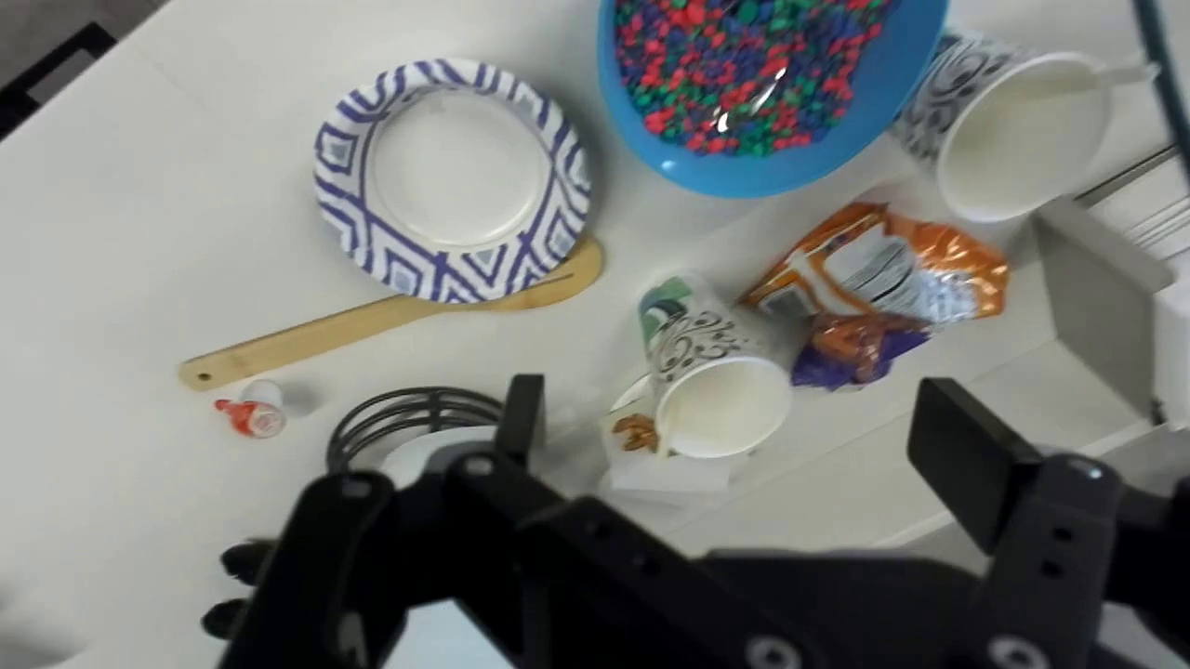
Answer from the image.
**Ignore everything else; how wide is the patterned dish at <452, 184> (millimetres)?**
The patterned dish at <452, 184>: about 148 mm.

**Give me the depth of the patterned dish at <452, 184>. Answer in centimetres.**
The camera is 41.1 cm from the patterned dish at <452, 184>.

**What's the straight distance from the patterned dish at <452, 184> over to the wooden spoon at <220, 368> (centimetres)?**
Looks like 21.2 cm.

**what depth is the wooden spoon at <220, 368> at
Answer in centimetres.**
That's 46.6 cm.

